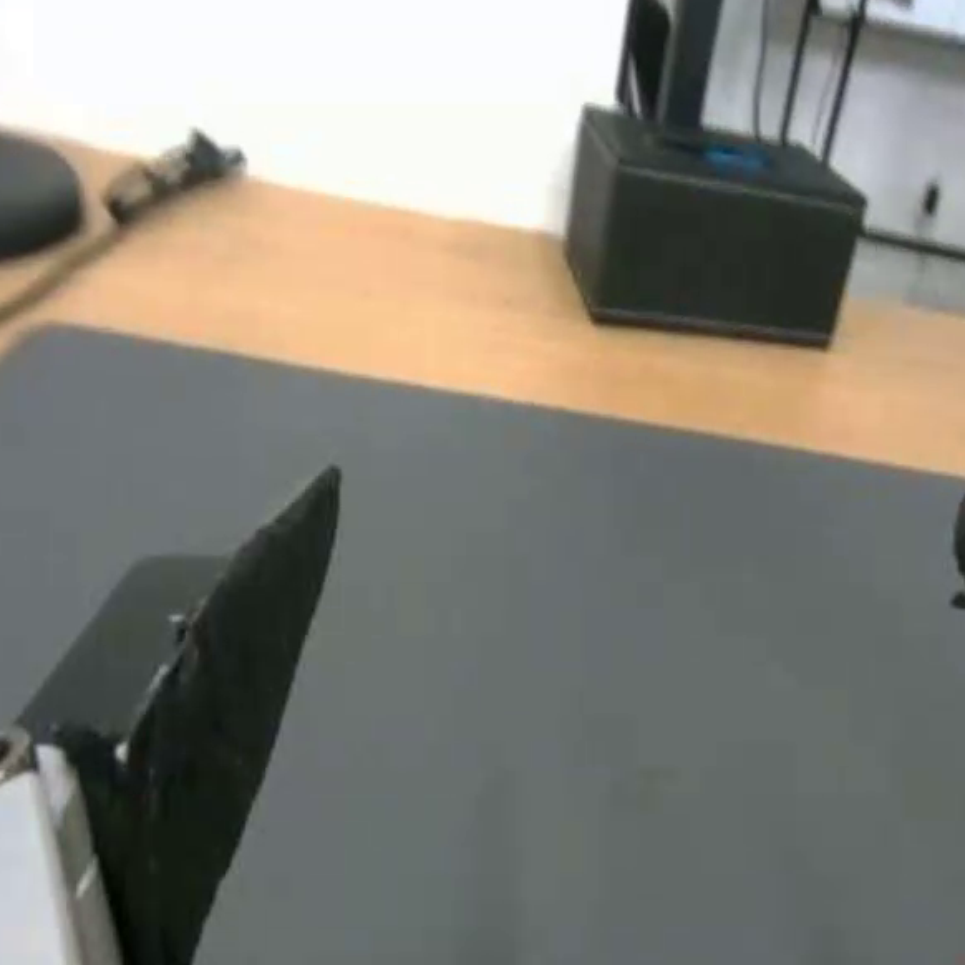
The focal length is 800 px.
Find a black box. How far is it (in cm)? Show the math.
Pixel: (702, 231)
Edge pixels: (571, 209), (849, 265)
Apparent size = √((849 - 571)² + (265 - 209)²) = 284 px
Actual size ≈ 21.8 cm
Distance = focal length · actual size / apparent size = 800 · 21.8 / 284 = 61.4 cm
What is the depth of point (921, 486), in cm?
51.4
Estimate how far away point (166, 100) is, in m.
0.671
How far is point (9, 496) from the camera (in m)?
0.352
